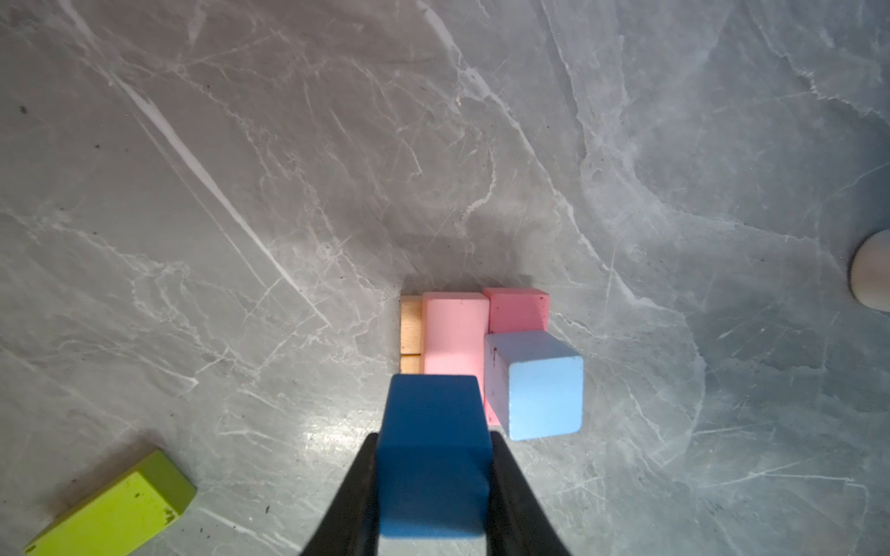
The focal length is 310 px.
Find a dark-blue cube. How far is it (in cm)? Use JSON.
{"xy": [434, 443], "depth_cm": 8.0}
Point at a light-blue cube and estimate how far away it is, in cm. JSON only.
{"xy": [533, 367], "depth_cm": 11.5}
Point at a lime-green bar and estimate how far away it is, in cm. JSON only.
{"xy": [116, 520], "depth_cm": 14.6}
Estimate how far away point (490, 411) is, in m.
0.15
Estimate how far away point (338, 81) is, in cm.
14.7
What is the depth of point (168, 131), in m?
0.14
